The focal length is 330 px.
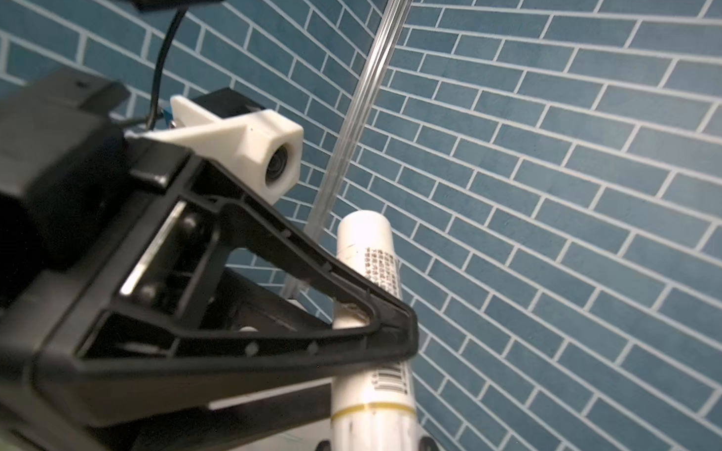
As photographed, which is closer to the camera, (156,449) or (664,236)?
(156,449)

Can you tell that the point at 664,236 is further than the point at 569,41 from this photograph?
No

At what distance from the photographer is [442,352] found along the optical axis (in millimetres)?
583

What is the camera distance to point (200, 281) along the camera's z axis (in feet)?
0.276

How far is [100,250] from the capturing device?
2.80 inches

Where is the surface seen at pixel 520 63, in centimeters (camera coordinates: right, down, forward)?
(27.1, -25.2, 58.9)

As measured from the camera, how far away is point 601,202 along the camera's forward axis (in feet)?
1.550

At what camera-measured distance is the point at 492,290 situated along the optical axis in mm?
547

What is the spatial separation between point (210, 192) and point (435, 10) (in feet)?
2.509

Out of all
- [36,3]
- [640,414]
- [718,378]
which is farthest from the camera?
[36,3]

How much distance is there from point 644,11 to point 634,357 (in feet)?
1.462

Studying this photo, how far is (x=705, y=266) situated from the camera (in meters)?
0.388

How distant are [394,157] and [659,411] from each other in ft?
1.888

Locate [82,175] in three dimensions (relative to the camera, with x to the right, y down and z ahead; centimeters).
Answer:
(-5.6, -0.9, 7.0)

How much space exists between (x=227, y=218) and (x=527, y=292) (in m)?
0.523

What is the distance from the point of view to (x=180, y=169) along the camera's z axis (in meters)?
0.094

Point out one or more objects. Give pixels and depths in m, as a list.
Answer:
- white tube (369,257): 0.120 m

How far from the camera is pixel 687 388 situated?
37.4 cm
